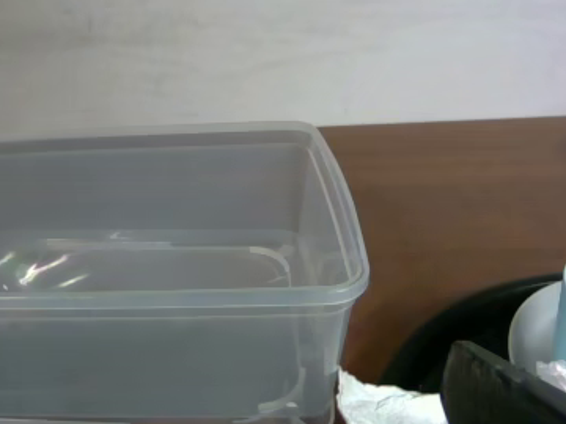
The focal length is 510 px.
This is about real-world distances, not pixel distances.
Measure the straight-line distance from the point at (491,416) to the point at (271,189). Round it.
As the crow flies, the point at (491,416) to the point at (271,189) is 32 cm.

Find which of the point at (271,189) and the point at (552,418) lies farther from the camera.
Depth comparison of the point at (271,189) and the point at (552,418): the farther is the point at (271,189).

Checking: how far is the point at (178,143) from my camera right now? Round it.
The z-distance from the camera to the point at (178,143) is 38 cm.

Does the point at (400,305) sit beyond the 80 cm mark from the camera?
no

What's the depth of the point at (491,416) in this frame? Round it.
Looking through the camera, the point at (491,416) is about 9 cm away.

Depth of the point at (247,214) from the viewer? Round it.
Measured from the camera, the point at (247,214) is 42 cm away.

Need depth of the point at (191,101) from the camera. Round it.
Seen from the camera, the point at (191,101) lies at a depth of 59 cm.

